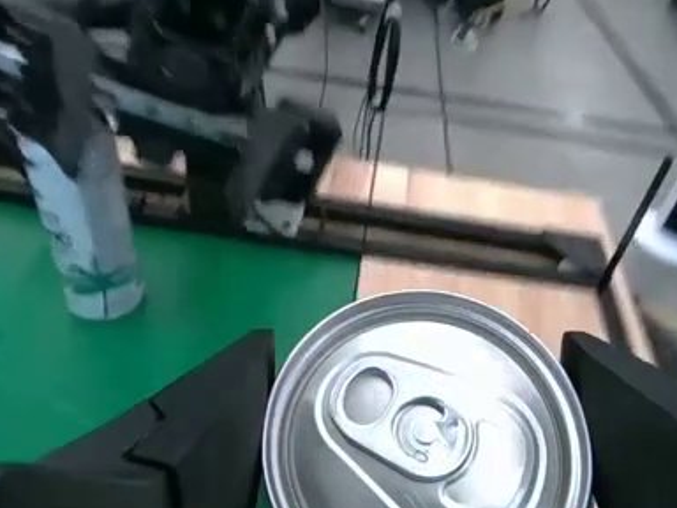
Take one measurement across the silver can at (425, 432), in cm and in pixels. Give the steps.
Real size ≈ 5.3 cm
Edge pixels: (265, 432), (586, 432)
Size in the image = 586 - 265 = 321 px
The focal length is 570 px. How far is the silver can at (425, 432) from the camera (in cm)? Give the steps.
Depth = focal length * real size / size in the image = 570 * 5.3 / 321 = 9.4 cm
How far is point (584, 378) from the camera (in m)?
0.093
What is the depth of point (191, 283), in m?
0.493
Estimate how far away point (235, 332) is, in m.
0.460
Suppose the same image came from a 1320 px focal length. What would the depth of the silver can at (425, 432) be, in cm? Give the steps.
Depth = focal length * real size / size in the image = 1320 * 5.3 / 321 = 21.8 cm
